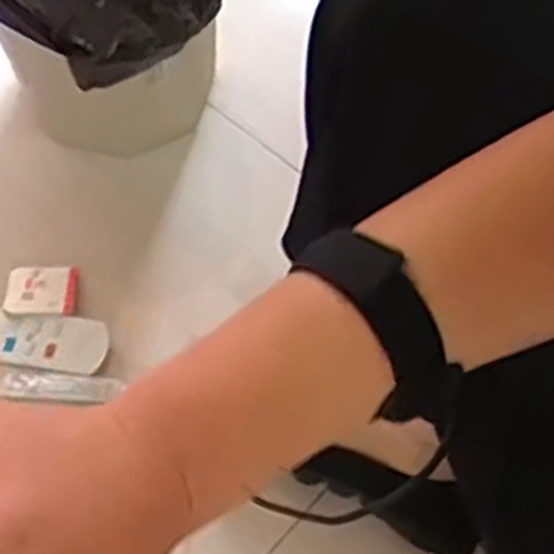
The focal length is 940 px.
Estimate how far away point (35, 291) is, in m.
0.833
